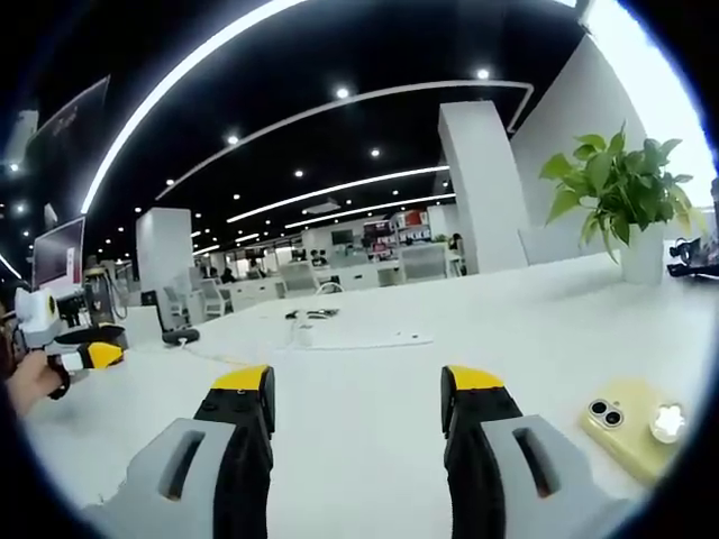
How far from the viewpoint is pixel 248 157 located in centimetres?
331.1

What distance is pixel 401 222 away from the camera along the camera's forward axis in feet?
15.232

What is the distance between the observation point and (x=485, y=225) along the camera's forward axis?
216.3 cm

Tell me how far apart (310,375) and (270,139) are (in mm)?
3610

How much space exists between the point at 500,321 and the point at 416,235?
4348mm

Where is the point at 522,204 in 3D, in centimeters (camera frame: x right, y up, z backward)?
(175.9, 67.0, -202.7)

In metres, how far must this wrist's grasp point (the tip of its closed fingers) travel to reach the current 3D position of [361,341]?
0.292

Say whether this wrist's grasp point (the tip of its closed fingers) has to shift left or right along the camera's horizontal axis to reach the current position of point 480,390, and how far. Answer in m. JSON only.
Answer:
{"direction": "right", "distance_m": 0.035}

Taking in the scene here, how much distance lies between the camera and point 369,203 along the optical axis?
4.732 metres

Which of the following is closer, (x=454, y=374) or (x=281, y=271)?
(x=454, y=374)

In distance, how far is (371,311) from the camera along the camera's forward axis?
2.012 ft

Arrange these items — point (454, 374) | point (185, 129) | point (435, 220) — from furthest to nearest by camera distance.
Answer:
point (435, 220), point (185, 129), point (454, 374)

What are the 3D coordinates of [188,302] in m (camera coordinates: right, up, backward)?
(-2.737, -0.566, -3.083)

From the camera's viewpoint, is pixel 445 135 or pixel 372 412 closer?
pixel 372 412

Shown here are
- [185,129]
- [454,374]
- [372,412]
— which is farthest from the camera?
[185,129]

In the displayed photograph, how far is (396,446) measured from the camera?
0.141 metres

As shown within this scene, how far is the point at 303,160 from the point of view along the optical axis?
372.5cm

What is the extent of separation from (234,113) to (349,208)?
3.024m

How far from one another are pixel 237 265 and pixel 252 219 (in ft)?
3.556

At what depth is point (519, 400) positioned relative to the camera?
15.1 centimetres

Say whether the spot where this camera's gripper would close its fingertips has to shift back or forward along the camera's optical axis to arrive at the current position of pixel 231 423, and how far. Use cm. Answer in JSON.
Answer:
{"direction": "back", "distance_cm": 6.9}

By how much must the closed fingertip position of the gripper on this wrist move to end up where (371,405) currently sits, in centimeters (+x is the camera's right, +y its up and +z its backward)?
(0.2, -8.2, -7.9)

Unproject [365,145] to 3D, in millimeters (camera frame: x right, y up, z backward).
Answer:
(123, 2001, -3522)

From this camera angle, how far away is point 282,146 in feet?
10.618

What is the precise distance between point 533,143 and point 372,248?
11.501ft

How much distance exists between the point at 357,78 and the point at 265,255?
12.853 feet
